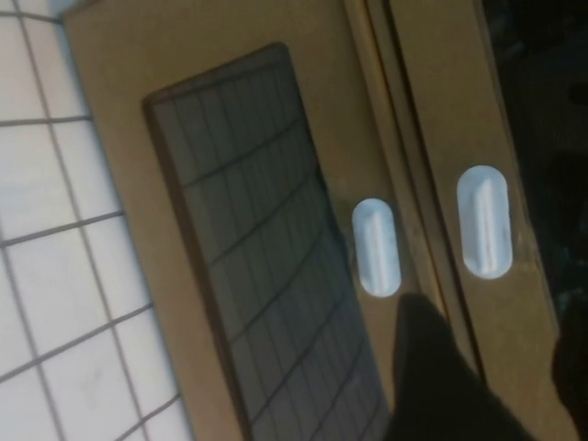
1. need distance the surface at (116, 425) to the surface at (336, 59)
A) 195 mm
B) 410 mm
A
2. Does the camera see the surface at (336, 59) from a shorter distance than the surface at (90, 287)?
A) Yes
B) No
A
3. camera to the surface at (460, 132) distance pls
A) 200 mm
B) 336 mm
C) 564 mm
D) 946 mm
A
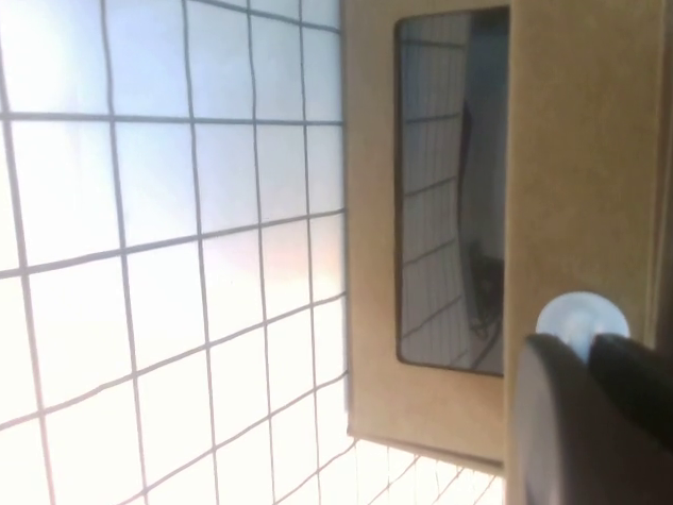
4. need distance the surface at (491, 199) to the surface at (125, 194)
A) 352 mm
B) 1175 mm
C) 643 mm
D) 192 mm
D
5. Does the camera see the surface at (125, 194) from a shorter distance than the surface at (282, 93)?
A) Yes
B) No
A
6. camera to the surface at (102, 355) distance pls
A) 149 mm
B) 252 mm
B
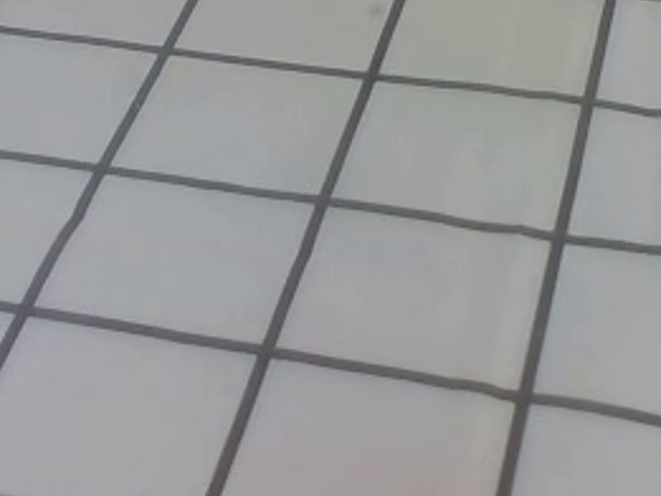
7. need distance the surface at (452, 231) to the surface at (31, 266)
A) 81 mm
B) 44 mm
C) 151 mm
D) 280 mm
A
8. camera to the surface at (16, 353) distance pls
A) 284 mm
B) 157 mm
A
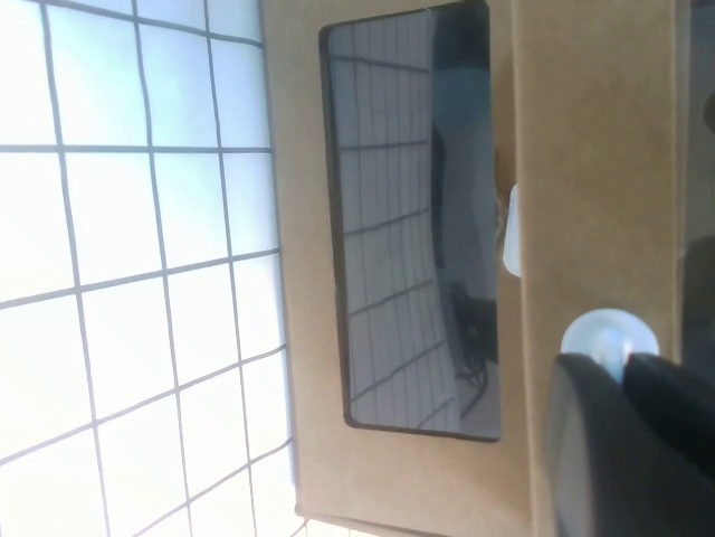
9. need distance the surface at (198, 187) to the surface at (188, 291)
A) 137 mm
B) 48 mm
C) 81 mm
D) 233 mm
B
10. camera to the surface at (173, 34) distance pls
A) 484 mm
B) 180 mm
C) 109 mm
D) 295 mm
D
